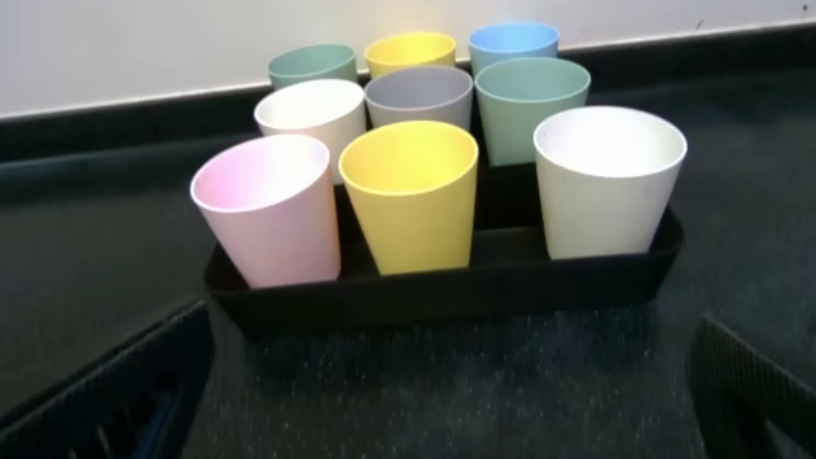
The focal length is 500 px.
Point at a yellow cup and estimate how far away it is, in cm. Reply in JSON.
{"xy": [408, 163], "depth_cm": 30.8}
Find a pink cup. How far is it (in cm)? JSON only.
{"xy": [260, 186], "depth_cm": 29.8}
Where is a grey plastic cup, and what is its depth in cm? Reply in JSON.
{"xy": [422, 93], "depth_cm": 37.9}
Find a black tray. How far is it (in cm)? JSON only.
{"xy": [515, 282], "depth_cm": 27.1}
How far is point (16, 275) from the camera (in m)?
0.36
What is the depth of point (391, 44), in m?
0.42
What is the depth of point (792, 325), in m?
0.26
